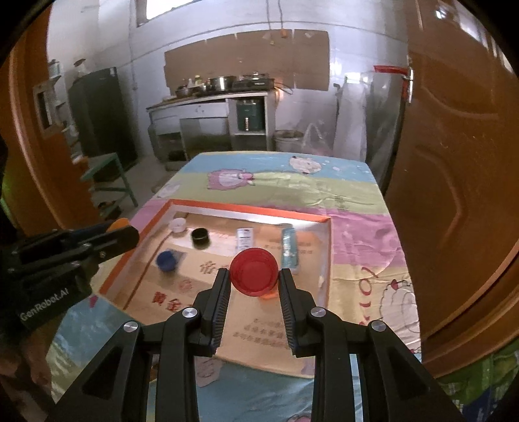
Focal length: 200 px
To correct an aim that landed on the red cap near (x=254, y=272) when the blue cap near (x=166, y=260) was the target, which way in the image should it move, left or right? left
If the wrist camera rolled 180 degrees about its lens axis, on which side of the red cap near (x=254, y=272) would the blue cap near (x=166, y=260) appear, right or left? right
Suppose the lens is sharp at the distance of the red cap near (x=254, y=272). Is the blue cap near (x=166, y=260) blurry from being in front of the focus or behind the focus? behind the focus
